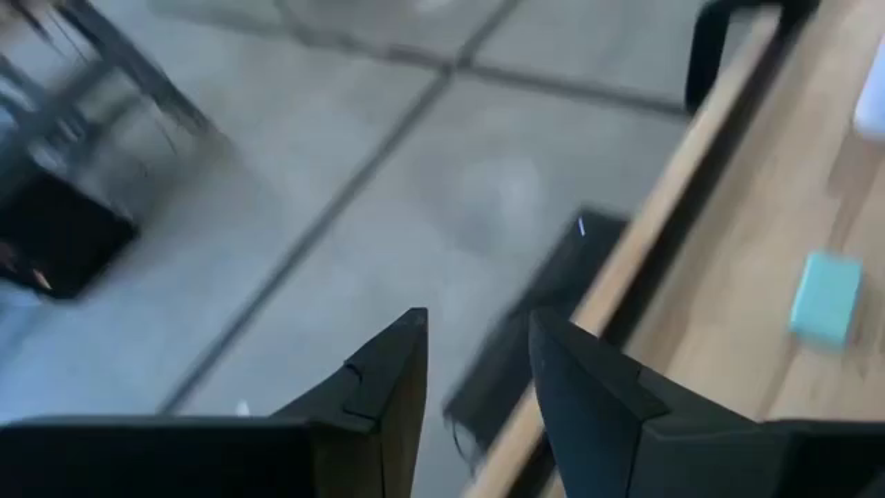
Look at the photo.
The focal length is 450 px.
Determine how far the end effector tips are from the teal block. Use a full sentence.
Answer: Measured from the fingertips, the teal block is 0.318 m away.
